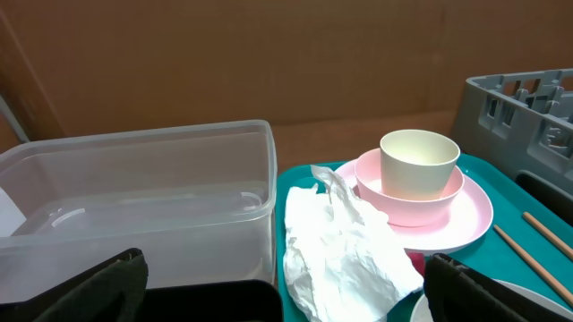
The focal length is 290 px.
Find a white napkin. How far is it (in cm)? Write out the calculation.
Position in the image: (351, 274)
Edges: (290, 294), (383, 213)
Apparent size = √((383 - 290)² + (294 - 213)²) = 123 px
Actual size ≈ 11.1 cm
Depth = focal length × actual size / apparent size = 290 × 11.1 / 123 = 26.2 cm
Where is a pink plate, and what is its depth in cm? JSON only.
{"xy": [440, 237], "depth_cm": 30.5}
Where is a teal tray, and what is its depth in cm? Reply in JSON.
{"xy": [488, 255], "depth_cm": 28.9}
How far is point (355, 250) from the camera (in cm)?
24.6
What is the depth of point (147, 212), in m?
0.385
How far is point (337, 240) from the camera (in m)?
0.263
